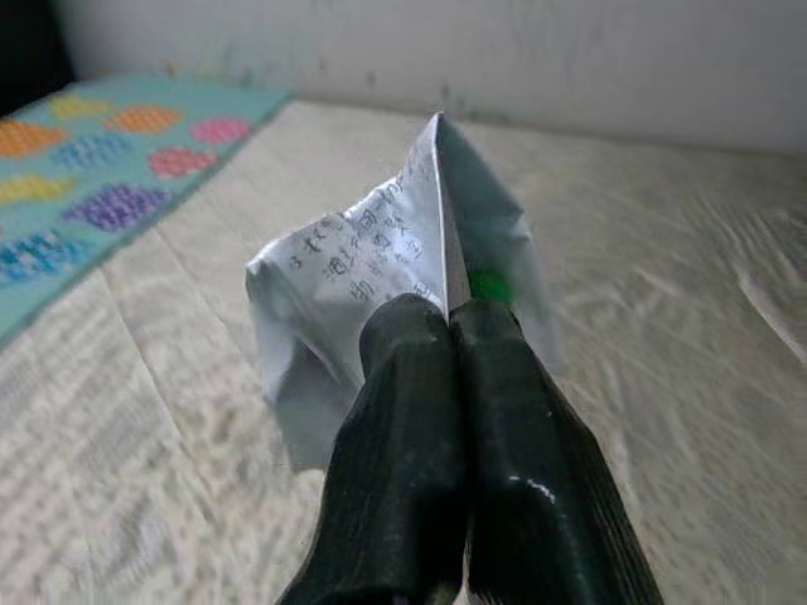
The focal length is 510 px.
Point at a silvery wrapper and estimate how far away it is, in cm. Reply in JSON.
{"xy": [318, 282], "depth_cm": 11.6}
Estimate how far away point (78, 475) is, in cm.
46.5
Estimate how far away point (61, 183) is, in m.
0.858
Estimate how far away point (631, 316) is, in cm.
69.8
